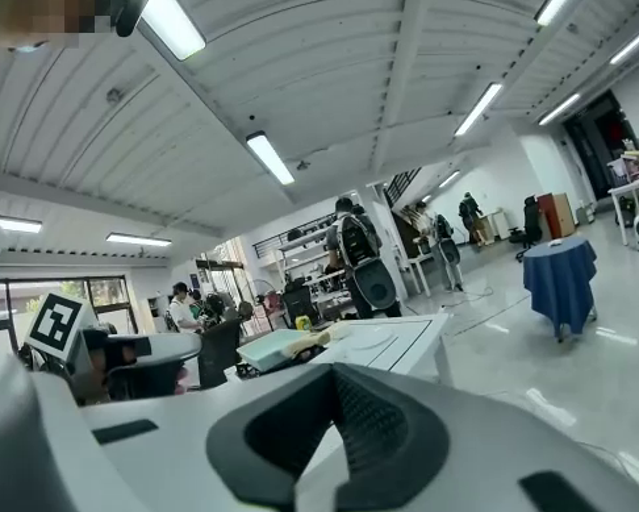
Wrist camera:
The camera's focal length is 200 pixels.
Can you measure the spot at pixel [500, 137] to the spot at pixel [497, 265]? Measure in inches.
101.2

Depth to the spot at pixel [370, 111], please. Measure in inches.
91.8

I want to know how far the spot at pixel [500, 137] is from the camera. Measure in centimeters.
274.4

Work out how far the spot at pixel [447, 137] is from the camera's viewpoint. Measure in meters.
3.317

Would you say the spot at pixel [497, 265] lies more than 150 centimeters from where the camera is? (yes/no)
yes

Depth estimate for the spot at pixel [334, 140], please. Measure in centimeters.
281.3

